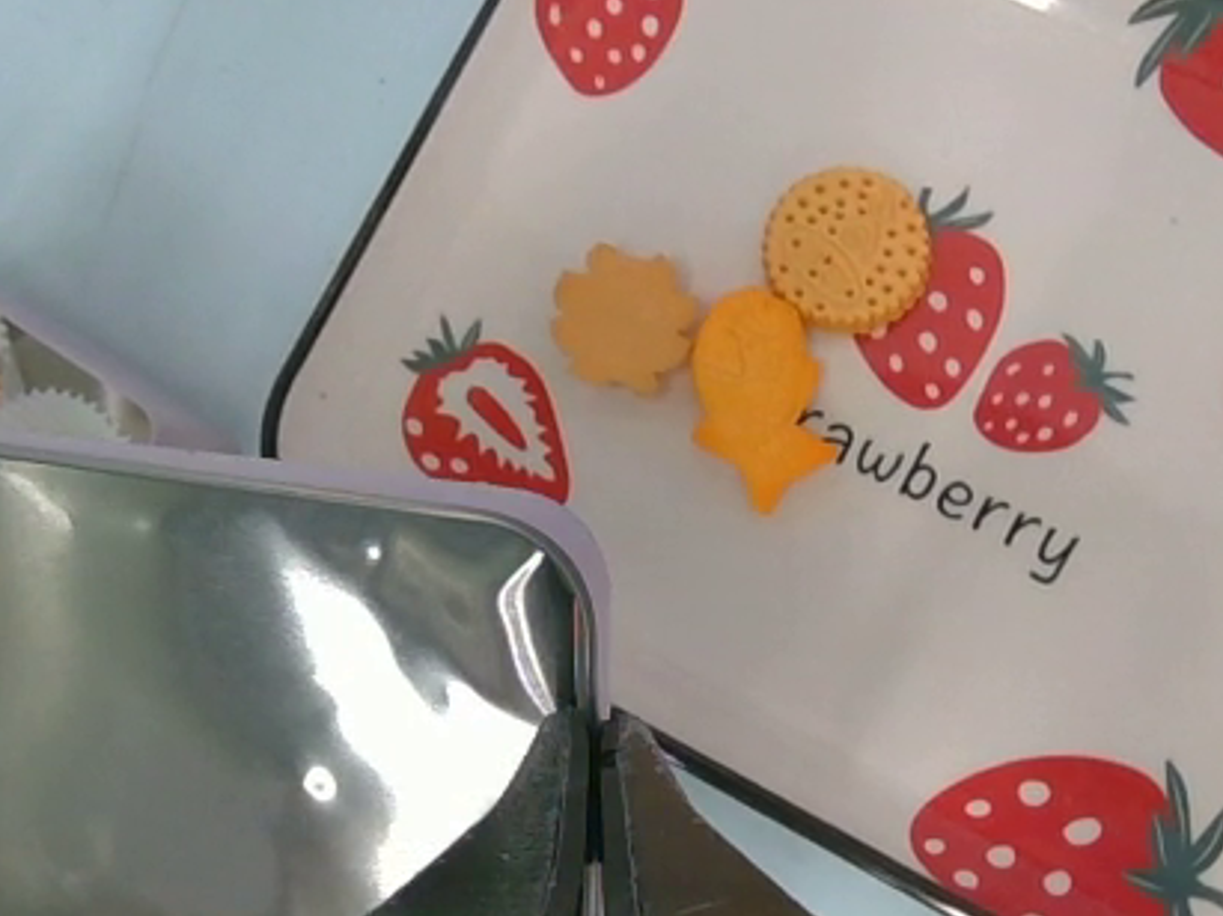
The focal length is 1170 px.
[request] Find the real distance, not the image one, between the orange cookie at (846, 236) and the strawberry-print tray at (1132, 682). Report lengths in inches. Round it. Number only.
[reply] 6
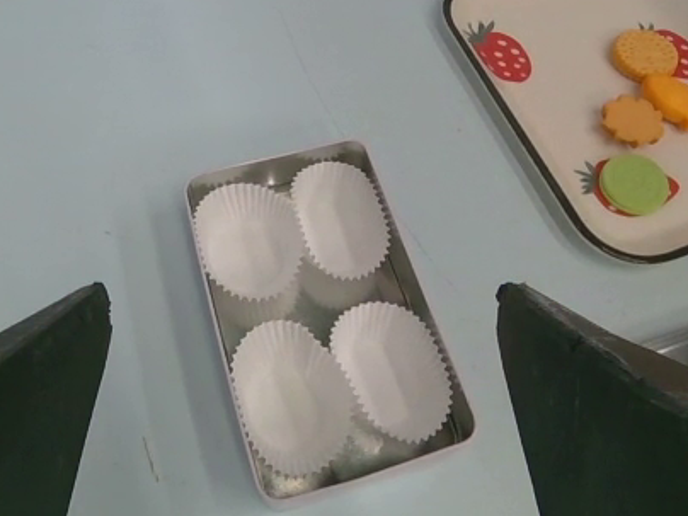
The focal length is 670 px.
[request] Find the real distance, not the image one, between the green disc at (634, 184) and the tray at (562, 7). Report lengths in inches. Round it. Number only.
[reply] 7
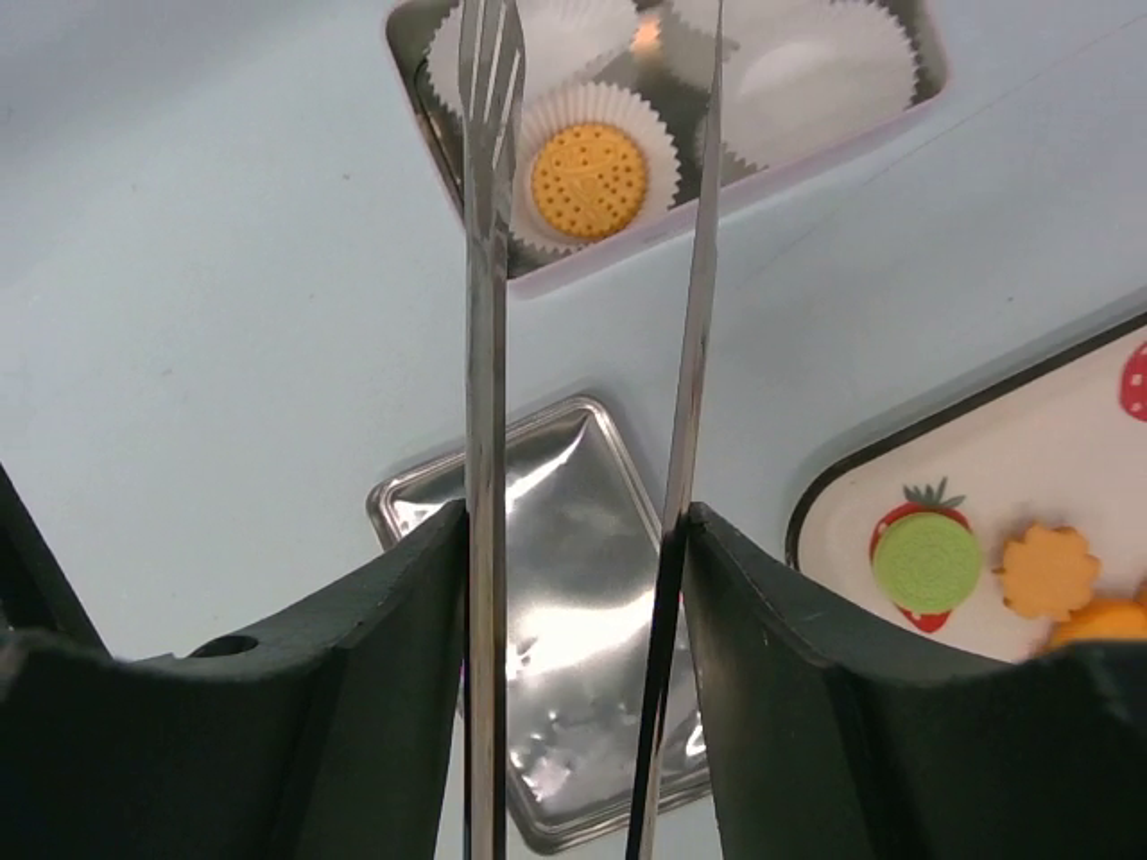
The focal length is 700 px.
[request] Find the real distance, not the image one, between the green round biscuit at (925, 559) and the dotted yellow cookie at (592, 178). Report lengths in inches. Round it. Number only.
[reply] 9
